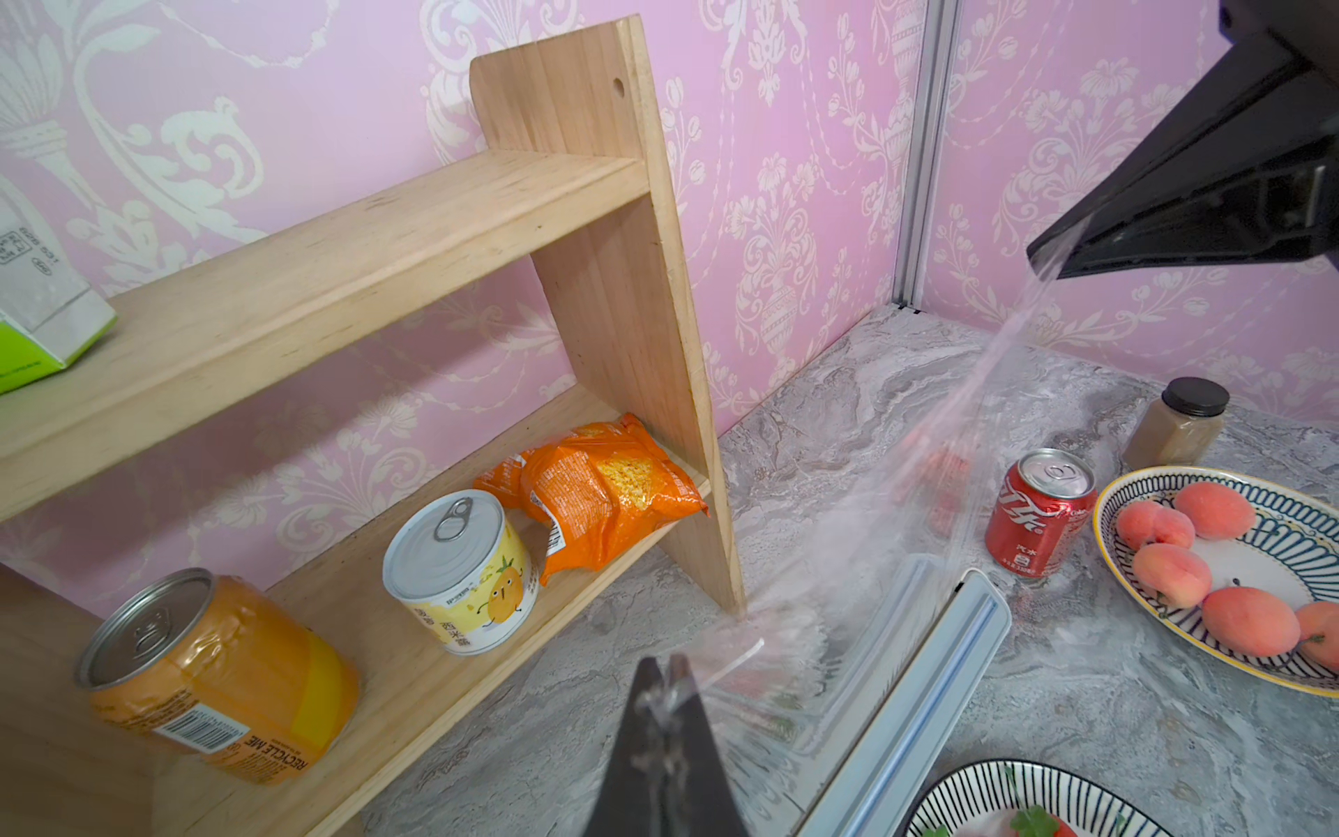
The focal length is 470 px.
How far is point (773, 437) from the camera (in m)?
0.679
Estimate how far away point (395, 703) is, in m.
0.282
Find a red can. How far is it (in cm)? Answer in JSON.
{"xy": [1048, 495], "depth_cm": 40.3}
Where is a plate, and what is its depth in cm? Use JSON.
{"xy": [1001, 782], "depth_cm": 34.0}
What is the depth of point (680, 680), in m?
0.084
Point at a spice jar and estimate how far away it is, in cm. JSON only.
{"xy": [1178, 428], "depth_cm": 46.2}
